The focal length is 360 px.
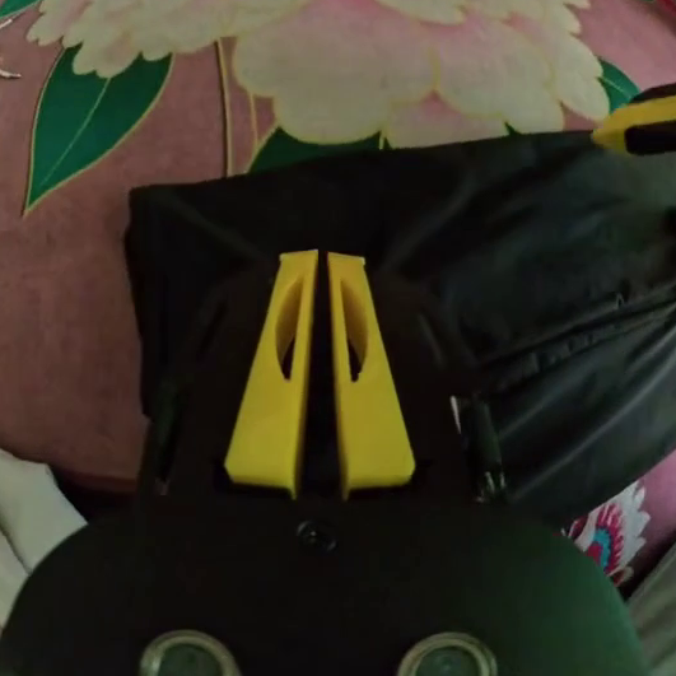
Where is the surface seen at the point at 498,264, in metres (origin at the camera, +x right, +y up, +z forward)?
(0.120, 0.051, 0.249)

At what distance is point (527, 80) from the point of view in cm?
27.7

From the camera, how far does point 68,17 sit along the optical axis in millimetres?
248

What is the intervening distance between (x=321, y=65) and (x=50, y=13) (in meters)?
0.420

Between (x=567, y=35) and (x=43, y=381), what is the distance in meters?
0.675

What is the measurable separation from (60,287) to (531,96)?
0.469m

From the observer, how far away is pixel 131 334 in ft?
0.771

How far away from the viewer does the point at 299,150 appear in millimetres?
254

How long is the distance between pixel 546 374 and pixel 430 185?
16.9 cm

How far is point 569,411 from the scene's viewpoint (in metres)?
0.249

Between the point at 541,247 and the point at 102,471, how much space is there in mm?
377

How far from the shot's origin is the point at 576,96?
280mm

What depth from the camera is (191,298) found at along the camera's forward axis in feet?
0.753

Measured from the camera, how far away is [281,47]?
0.857 feet

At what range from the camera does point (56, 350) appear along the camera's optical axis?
229mm

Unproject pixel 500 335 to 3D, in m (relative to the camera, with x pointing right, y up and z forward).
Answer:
(0.117, -0.001, 0.245)

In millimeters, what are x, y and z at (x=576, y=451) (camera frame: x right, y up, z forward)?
(186, -98, 246)
